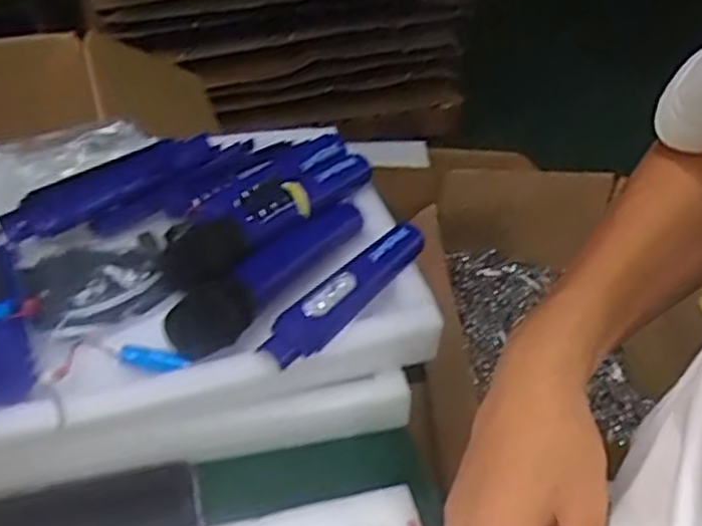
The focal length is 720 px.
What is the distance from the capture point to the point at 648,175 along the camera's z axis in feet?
1.295

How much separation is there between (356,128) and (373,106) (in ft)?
0.298

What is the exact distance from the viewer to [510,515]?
32.3 cm

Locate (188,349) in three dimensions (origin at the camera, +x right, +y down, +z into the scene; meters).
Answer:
(-0.114, 0.061, 0.506)

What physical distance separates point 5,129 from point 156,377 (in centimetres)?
104.1

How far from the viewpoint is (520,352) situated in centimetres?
35.6

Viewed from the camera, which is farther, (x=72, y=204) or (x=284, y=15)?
(x=284, y=15)

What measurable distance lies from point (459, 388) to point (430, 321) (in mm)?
529

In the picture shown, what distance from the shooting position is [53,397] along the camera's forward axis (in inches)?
18.44

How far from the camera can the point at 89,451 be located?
49.8 centimetres

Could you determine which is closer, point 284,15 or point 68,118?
point 68,118

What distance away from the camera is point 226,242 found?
55.0 cm

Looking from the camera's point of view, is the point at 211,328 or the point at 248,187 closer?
the point at 211,328

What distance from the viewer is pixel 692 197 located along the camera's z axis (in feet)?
1.235

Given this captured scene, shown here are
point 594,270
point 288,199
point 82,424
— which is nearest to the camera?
point 594,270

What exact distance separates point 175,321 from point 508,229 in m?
0.747

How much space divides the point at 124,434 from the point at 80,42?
32.30 inches

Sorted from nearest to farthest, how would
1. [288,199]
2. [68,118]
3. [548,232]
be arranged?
[288,199] < [548,232] < [68,118]

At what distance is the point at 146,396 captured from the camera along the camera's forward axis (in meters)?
0.475

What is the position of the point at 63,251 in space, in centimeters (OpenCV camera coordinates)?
(-23.1, -0.9, 58.3)

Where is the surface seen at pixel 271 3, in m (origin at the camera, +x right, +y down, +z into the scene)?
(-0.216, -0.707, 1.977)

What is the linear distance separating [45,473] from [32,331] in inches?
3.88

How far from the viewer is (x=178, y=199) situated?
2.051 feet
